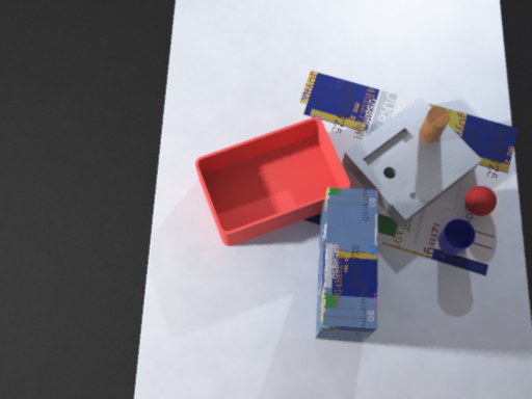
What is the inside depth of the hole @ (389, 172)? around 4 cm
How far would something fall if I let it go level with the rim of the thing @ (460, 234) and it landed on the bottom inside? around 5 cm
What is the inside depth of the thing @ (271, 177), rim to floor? around 7 cm
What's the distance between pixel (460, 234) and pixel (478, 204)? around 7 cm
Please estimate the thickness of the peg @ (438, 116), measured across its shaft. around 4 cm
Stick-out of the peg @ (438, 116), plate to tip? around 7 cm
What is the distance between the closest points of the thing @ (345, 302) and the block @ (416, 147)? around 4 cm
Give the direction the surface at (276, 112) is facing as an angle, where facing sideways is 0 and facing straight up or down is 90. around 90°
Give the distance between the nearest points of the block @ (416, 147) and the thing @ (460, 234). around 5 cm
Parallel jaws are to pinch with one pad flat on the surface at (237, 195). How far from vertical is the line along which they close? around 0°
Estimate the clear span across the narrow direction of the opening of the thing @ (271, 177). around 15 cm
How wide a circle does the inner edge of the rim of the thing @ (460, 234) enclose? around 5 cm
